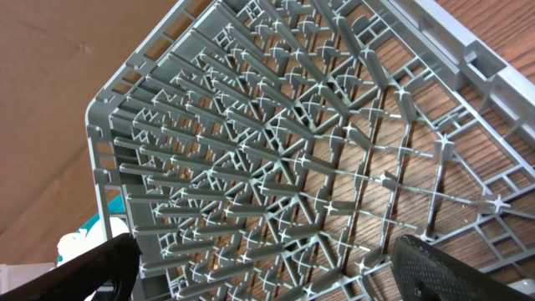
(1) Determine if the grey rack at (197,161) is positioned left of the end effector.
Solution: Yes.
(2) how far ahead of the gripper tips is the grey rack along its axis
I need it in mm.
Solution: 275
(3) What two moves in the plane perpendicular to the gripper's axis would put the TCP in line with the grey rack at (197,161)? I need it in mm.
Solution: left: 99 / down: 107
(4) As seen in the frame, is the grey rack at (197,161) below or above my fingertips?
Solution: Above.
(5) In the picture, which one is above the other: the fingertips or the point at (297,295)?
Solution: The fingertips.
